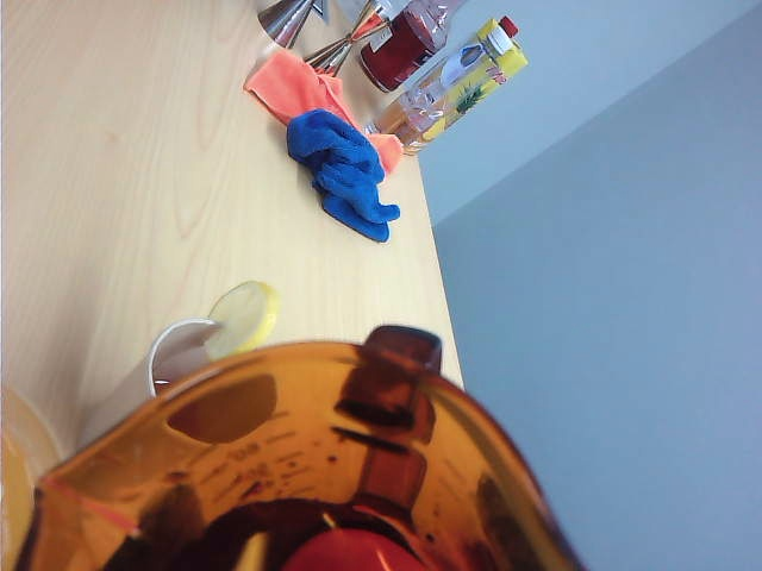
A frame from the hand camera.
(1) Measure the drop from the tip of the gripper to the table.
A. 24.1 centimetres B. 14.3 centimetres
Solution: A.
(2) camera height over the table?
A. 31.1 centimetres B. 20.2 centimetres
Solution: A.
